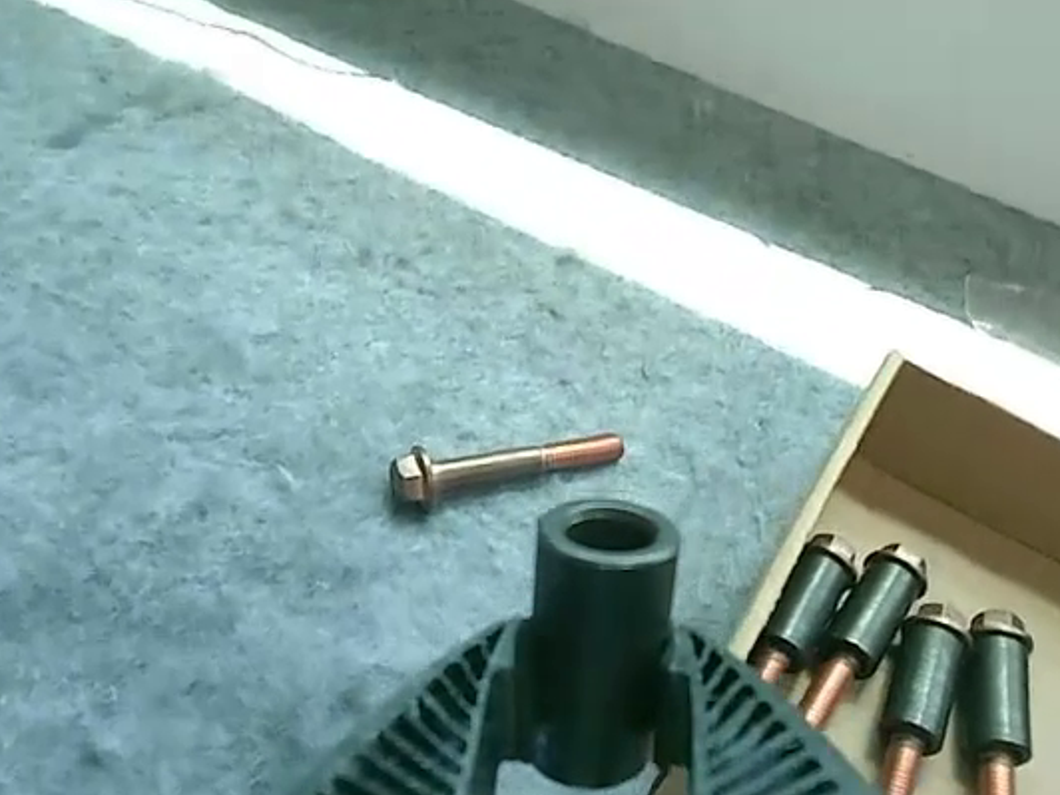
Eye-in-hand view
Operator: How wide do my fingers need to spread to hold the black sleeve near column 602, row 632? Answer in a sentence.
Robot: The span of the black sleeve near column 602, row 632 from edge to edge is 1.8 cm.
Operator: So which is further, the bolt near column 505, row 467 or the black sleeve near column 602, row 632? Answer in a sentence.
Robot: Of the bolt near column 505, row 467 and the black sleeve near column 602, row 632, the one sitting further away is the bolt.
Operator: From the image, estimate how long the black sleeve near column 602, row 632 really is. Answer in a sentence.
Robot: The physical length of the black sleeve near column 602, row 632 comes to roughly 4.1 cm.
